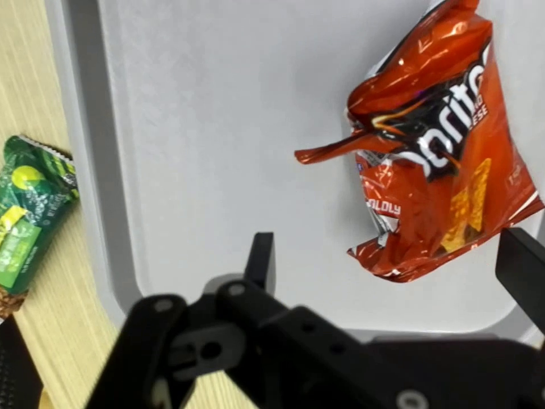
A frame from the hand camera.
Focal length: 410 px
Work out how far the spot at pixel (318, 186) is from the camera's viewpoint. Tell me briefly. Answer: The depth of the spot at pixel (318, 186) is 25.7 cm.
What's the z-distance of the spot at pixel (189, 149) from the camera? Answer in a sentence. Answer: The scene depth at the spot at pixel (189, 149) is 25.6 cm.
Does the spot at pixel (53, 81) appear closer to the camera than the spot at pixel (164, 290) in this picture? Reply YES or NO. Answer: YES
